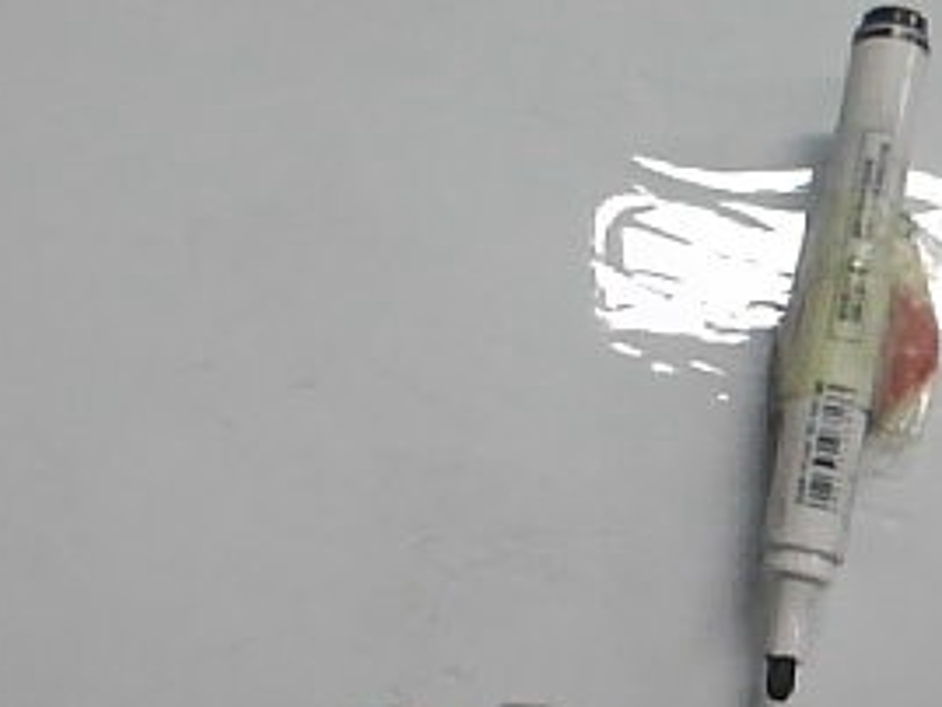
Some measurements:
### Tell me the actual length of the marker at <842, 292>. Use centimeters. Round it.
14cm

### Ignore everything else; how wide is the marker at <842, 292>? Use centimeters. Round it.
2cm

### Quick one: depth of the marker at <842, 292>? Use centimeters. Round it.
33cm

